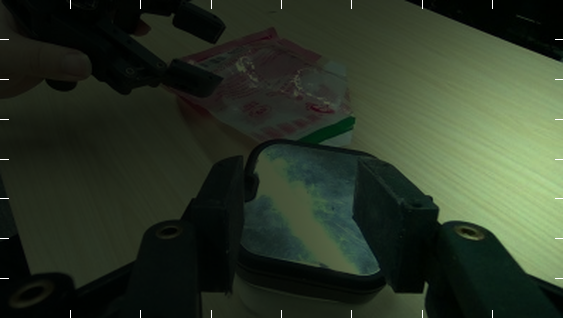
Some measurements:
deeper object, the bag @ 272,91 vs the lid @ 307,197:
bag
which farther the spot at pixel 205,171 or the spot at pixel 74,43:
spot at pixel 205,171
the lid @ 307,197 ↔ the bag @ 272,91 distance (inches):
6.1
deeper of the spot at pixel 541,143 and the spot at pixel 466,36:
spot at pixel 466,36
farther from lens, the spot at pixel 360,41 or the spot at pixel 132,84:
spot at pixel 360,41
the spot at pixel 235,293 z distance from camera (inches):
7.8
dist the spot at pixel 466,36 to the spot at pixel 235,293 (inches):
18.7
